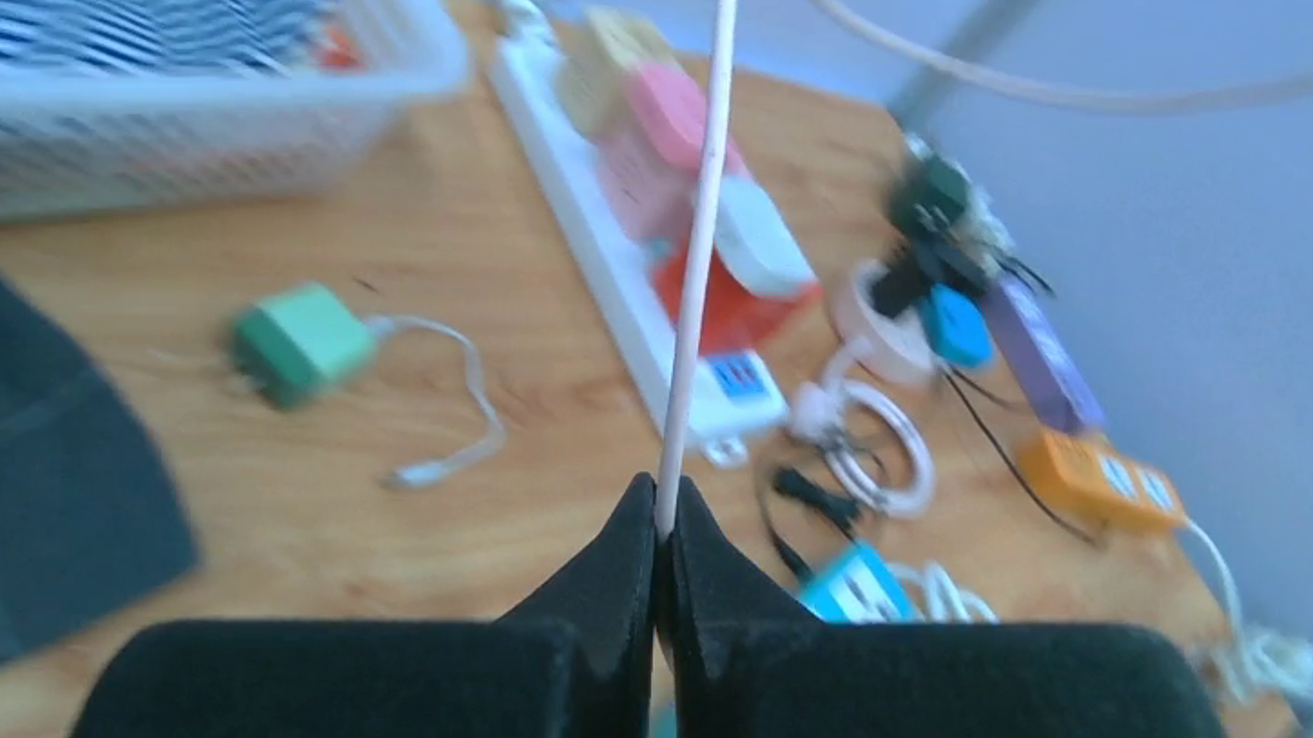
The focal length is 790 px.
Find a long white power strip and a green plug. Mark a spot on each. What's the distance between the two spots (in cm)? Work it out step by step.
Long white power strip: at (737, 399), depth ≈ 43.9 cm
Green plug: at (305, 345), depth ≈ 32.2 cm
Difference across the image ≈ 19.0 cm
Depth difference = 43.9 − 32.2 = 11.7 cm
Straight-line distance = √(difference across the image² + depth difference²) = √(19.0² + 11.7²) = 22.3 cm
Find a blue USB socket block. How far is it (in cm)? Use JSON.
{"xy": [855, 595], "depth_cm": 40.0}
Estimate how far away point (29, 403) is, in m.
0.263
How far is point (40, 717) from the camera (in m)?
0.238
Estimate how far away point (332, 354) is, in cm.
32.8
